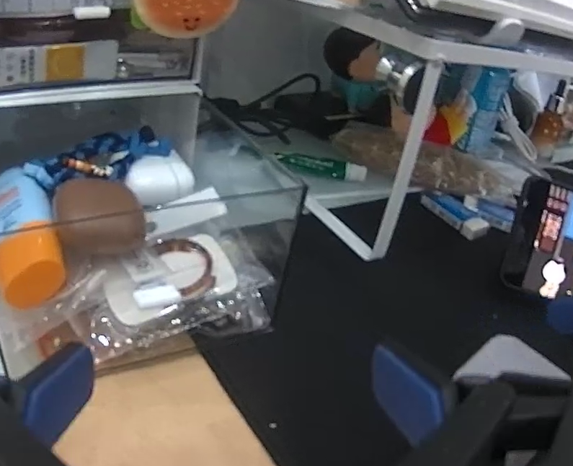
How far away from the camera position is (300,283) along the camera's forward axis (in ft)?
1.054

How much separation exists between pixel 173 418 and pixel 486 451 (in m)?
0.172

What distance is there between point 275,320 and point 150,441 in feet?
0.333

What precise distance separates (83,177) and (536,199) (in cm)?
28.2

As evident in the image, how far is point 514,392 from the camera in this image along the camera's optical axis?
0.097 m

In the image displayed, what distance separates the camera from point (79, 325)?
22.7 cm

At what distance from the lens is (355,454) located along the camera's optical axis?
0.221 m

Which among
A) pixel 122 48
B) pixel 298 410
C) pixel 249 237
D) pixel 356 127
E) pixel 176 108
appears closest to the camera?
pixel 298 410

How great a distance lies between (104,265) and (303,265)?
5.29 inches

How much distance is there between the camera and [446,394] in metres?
0.106

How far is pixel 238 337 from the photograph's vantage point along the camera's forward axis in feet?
0.890

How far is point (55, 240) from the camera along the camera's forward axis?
0.215 m

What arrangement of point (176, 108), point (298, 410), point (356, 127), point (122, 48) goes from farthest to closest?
point (356, 127) → point (176, 108) → point (122, 48) → point (298, 410)

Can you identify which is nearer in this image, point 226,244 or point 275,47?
point 226,244

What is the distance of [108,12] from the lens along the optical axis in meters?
0.260

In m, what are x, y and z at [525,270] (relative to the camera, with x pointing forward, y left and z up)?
(0.328, -0.159, -0.025)

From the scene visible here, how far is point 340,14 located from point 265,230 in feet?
0.526

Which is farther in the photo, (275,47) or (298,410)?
(275,47)

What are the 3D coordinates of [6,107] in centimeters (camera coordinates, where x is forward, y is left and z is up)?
(25.6, 15.2, 6.9)

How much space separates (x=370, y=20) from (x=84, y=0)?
169 mm

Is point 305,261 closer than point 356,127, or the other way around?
point 305,261

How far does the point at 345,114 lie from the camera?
53.9 centimetres

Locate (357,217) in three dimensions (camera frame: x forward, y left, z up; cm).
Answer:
(40.1, -5.4, 1.2)
